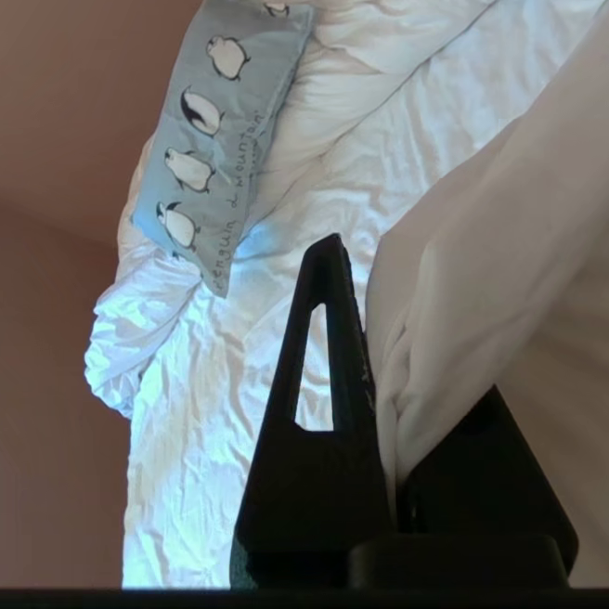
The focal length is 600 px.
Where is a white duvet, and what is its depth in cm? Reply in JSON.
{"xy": [454, 20], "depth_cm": 93.9}
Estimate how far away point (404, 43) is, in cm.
98.6
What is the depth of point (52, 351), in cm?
244.8
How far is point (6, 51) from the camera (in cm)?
221.2
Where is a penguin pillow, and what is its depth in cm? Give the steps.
Pixel: (248, 34)
Endpoints: (176, 255), (258, 0)
Size in the image = √((258 - 176)² + (255 - 0)²) = 268 px
Physical size ≈ 52.7 cm
Depth = focal length · physical size / size in the image = 600 · 52.7 / 268 = 118.0 cm
